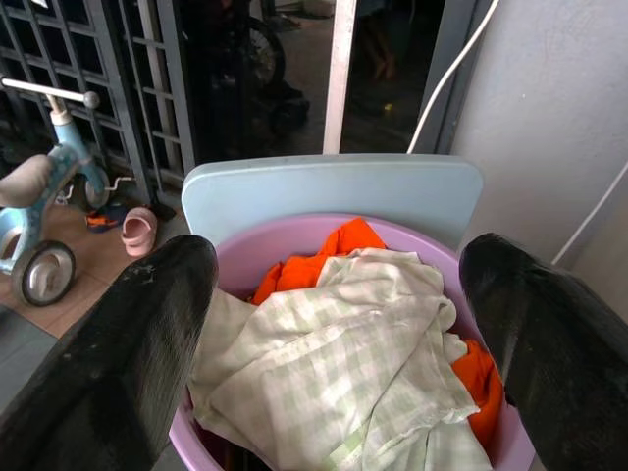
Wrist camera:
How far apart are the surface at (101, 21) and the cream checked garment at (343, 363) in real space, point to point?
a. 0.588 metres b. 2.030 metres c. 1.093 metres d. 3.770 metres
c

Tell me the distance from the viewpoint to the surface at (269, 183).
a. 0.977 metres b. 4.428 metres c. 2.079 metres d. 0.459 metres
d

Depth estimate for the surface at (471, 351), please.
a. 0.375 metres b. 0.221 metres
a

